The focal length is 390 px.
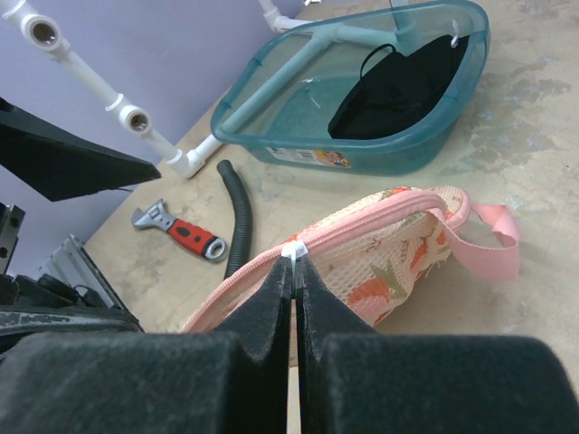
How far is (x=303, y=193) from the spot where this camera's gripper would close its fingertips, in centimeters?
38.6

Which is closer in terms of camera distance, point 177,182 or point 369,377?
point 369,377

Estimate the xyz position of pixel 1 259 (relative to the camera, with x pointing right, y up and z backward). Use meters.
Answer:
(-0.157, -0.024, -0.215)

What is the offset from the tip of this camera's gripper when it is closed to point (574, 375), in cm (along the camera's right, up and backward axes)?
(20.9, -10.0, -13.1)

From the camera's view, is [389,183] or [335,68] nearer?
[389,183]

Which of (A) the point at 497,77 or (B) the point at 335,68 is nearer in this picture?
(A) the point at 497,77

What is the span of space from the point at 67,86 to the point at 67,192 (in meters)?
0.55

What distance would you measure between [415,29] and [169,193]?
0.47 m

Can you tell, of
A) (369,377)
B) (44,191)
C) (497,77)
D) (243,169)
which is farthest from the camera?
(243,169)

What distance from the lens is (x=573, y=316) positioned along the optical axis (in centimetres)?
30.2

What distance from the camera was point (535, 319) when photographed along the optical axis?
314 millimetres

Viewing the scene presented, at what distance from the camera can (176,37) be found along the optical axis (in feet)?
2.51

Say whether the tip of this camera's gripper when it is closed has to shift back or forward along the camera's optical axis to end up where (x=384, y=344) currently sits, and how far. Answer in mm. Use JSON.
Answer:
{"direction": "back", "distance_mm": 116}

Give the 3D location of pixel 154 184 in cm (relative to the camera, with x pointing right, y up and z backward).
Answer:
(-25.3, 6.0, -74.0)

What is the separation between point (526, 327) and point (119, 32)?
75.7 centimetres

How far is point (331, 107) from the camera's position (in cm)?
61.4

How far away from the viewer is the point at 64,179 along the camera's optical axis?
22.7 cm

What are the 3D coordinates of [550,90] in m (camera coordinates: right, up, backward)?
(0.294, 0.142, -0.435)

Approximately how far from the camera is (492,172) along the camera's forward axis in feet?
1.35

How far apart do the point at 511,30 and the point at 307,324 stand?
594 mm

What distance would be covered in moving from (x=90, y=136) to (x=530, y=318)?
0.74 metres

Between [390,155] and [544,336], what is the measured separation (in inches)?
8.90

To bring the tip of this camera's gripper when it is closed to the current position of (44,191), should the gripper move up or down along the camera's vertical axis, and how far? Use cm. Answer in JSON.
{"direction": "up", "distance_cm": 3.3}

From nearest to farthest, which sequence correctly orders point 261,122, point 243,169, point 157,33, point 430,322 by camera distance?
point 430,322 → point 243,169 → point 261,122 → point 157,33

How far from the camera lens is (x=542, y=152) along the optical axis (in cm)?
39.7

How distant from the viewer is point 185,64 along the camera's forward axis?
79.5 cm

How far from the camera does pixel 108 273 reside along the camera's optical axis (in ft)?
2.13
